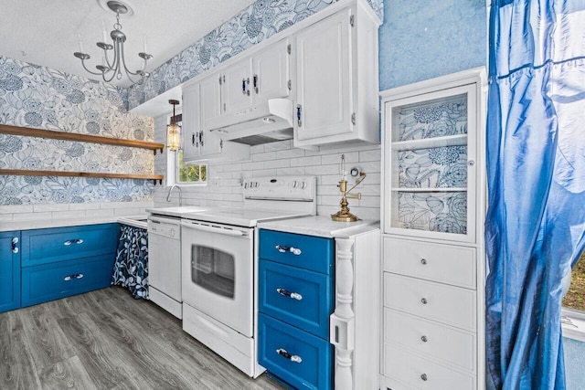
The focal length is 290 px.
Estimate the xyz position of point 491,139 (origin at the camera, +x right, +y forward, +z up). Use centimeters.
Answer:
(93, 137, 26)

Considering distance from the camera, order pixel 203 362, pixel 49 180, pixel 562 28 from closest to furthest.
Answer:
pixel 562 28 → pixel 203 362 → pixel 49 180

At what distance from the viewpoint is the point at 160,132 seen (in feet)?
14.2

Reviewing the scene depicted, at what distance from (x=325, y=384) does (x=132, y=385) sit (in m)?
1.17

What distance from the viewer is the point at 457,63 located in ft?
5.31

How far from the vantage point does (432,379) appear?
4.86ft

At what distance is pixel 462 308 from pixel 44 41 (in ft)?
13.7

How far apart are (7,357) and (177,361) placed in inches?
47.0

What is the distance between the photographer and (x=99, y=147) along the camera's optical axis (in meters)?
3.87

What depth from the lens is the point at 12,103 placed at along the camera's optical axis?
327 centimetres

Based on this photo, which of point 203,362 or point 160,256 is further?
point 160,256

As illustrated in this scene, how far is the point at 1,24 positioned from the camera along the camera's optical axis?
263 centimetres

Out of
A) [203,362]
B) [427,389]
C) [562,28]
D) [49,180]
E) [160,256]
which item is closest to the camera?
[562,28]

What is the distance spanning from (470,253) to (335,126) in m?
0.99

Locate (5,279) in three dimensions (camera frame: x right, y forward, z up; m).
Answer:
(-2.77, 2.80, -0.81)

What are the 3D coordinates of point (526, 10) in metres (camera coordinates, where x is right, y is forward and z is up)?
(1.03, 1.29, 0.81)

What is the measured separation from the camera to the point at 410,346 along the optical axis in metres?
1.55

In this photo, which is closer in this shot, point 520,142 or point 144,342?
point 520,142

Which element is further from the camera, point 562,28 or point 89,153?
point 89,153

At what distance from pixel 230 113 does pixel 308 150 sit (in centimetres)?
74

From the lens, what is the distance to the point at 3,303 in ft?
9.14

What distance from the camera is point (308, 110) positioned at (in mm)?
1914

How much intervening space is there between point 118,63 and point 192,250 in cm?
160
